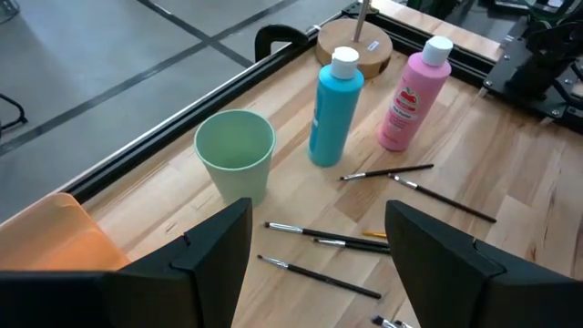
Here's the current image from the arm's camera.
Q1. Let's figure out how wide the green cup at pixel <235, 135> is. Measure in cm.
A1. 7.6 cm

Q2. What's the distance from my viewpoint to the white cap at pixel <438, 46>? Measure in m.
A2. 0.319 m

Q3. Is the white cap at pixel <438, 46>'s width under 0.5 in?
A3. nope

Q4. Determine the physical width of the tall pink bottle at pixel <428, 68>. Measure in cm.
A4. 4.8 cm

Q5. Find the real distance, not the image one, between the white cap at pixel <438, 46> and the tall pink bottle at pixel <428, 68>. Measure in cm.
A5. 2.5 cm

